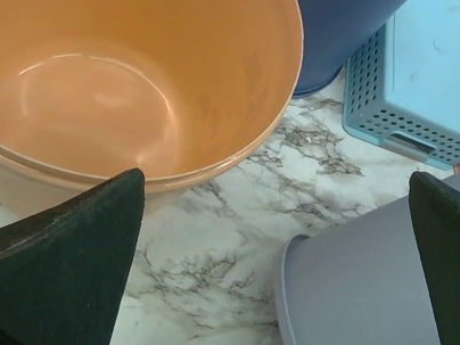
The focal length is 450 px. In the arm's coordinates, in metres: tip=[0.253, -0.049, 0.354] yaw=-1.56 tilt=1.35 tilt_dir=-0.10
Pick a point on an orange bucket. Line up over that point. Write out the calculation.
Orange bucket: pixel (116, 29)
Where the gripper would land: (120, 283)
Error right in the picture ≈ -0.052 m
Error up in the picture ≈ 0.241 m
Picture right, in the arm's axes = (cos(yaw), sin(yaw)) = (cos(-1.56), sin(-1.56)) = (0.011, -1.000)
Picture up, in the arm's axes = (-sin(yaw), cos(yaw)) = (1.000, 0.011)
Move = error right × picture right + error up × picture up = -0.052 × (0.011, -1.000) + 0.241 × (1.000, 0.011) = (0.240, 0.055) m
New position = tip + move = (0.253, -0.049) + (0.240, 0.055) = (0.493, 0.006) m
Length of the move = √(0.240² + 0.055²) = 0.246 m
Lined up to begin with (within 0.02 m)? 0.246 ≥ 0.02, so no
